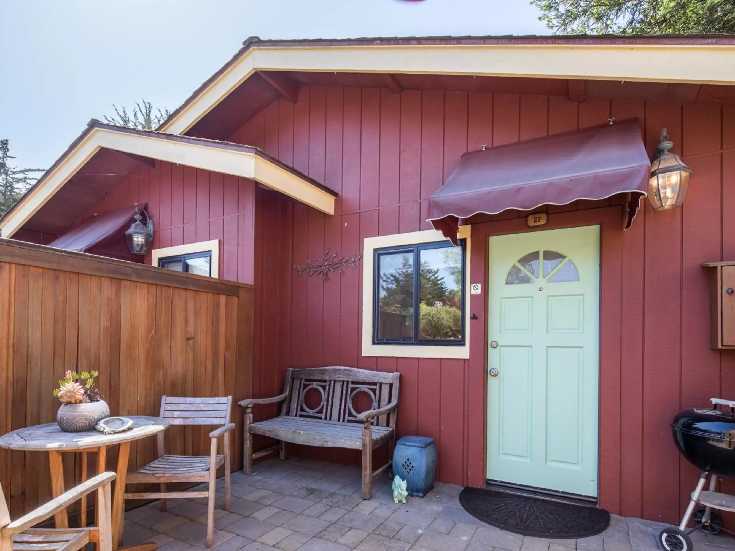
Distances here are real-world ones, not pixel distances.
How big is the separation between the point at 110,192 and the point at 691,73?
6.89m

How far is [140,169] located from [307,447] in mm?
4394

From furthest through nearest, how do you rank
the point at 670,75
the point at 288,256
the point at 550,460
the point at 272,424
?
the point at 288,256 > the point at 272,424 > the point at 550,460 > the point at 670,75

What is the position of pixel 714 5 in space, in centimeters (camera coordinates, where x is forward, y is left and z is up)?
(547, -482, 374)

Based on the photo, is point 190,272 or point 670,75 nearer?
point 670,75

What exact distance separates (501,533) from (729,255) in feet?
7.88

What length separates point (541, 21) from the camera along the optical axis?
26.6ft

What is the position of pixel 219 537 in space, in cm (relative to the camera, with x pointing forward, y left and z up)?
(264, 97, -172)

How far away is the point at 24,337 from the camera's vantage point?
8.19ft

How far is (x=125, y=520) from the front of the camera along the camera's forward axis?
9.54 ft

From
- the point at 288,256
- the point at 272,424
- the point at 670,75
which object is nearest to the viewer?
the point at 670,75

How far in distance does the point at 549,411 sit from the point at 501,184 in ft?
6.11

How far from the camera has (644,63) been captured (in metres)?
2.54

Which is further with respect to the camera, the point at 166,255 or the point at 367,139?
the point at 166,255

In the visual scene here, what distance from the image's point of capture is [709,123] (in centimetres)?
275

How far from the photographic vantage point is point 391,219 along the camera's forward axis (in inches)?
158

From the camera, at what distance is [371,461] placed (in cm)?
359

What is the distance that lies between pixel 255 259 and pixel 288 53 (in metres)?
2.10

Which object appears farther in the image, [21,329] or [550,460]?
[550,460]

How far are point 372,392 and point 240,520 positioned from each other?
1.54 metres

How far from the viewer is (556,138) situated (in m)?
3.19

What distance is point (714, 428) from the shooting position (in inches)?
88.9

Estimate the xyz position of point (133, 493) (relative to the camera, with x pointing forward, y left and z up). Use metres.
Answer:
(2.62, 1.52, -1.42)
